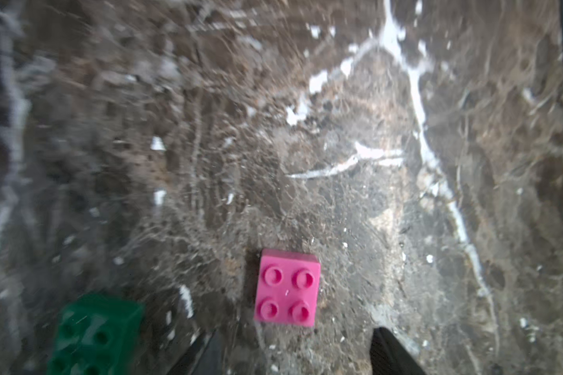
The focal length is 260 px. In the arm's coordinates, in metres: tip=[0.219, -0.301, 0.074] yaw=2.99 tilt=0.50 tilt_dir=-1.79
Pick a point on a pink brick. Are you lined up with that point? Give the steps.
Pink brick: at (285, 286)
Spot straight below the gripper: (287, 295)
Gap right in the picture ≈ -0.001 m
Gap up in the picture ≈ 0.005 m
Picture right, in the arm's axes = (cos(yaw), sin(yaw)) = (cos(2.99), sin(2.99)) = (-0.989, 0.151)
Picture up, in the arm's axes = (-sin(yaw), cos(yaw)) = (-0.151, -0.989)
Move = gap right * picture right + gap up * picture up = -0.001 * (-0.989, 0.151) + 0.005 * (-0.151, -0.989) = (0.000, -0.005) m
Target = tip + move = (0.219, -0.301) + (0.000, -0.005) = (0.219, -0.306) m
Length of the move = sqrt(0.000^2 + (-0.005)^2) = 0.005 m
Lined up (within 0.02 m)? 0.005 < 0.02, so yes
